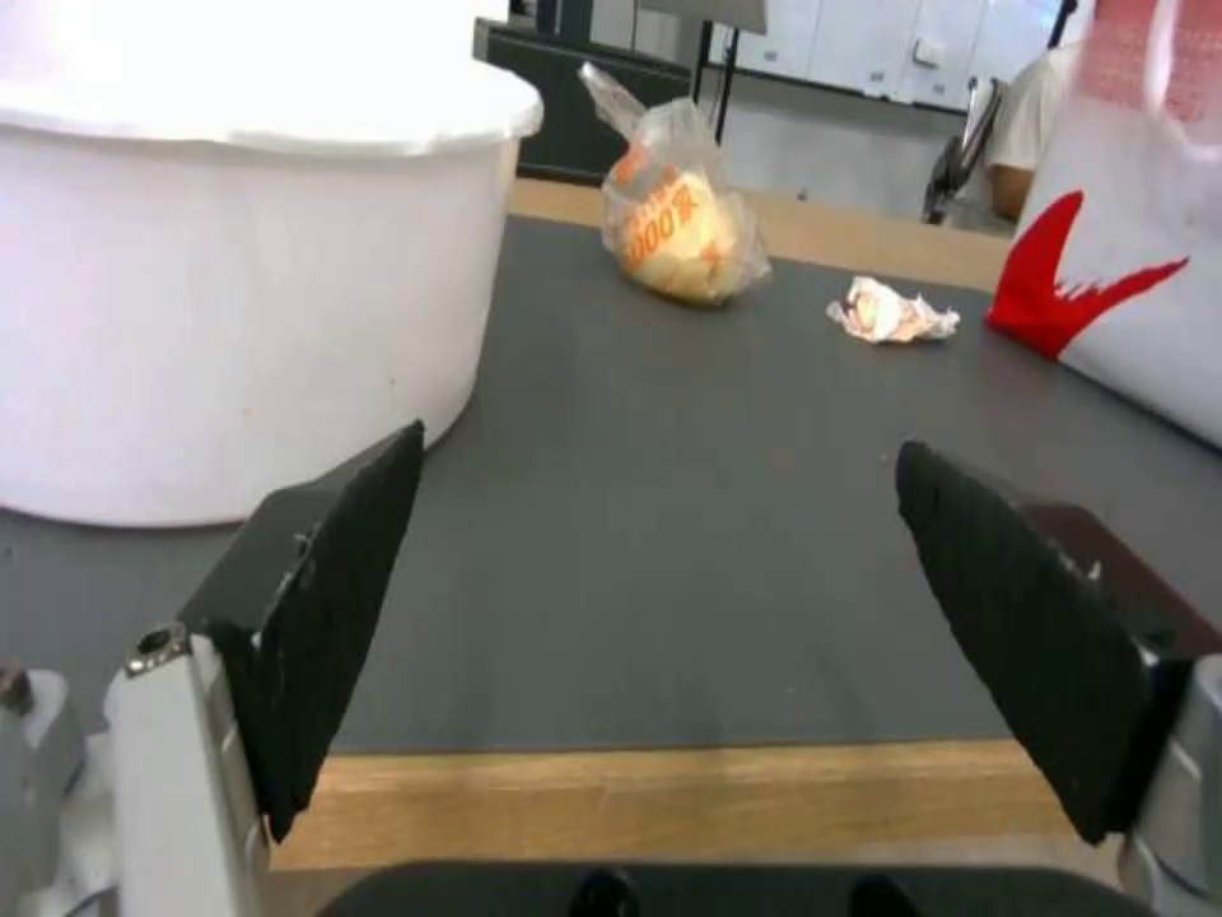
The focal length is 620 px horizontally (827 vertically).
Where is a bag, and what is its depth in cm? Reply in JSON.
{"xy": [681, 231], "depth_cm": 36.6}
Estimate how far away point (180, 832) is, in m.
0.059
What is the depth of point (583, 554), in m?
0.203
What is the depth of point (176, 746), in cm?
6.4
